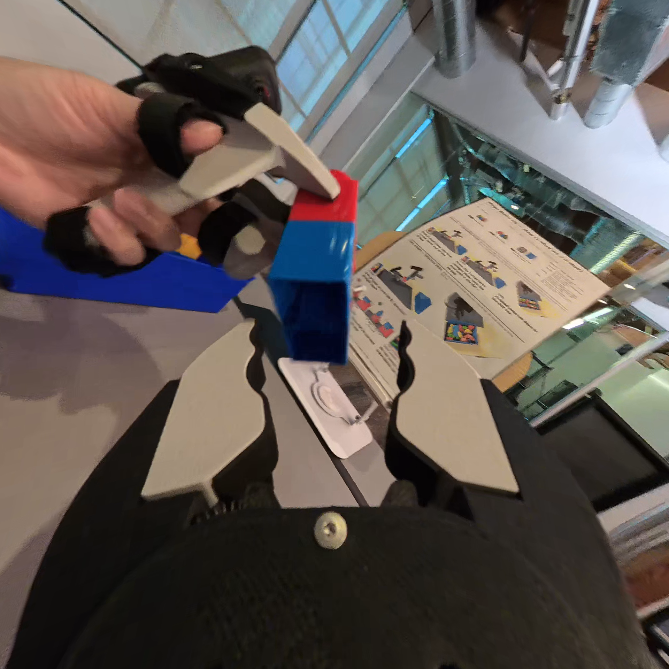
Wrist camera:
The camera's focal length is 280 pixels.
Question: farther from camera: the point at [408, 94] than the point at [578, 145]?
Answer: Yes

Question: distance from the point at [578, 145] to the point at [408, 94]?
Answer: 175.4 centimeters

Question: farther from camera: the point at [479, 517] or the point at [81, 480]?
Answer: The point at [81, 480]

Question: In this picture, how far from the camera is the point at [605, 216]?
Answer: 290.6 centimeters

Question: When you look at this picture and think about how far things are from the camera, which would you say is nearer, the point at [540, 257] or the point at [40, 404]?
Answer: The point at [40, 404]

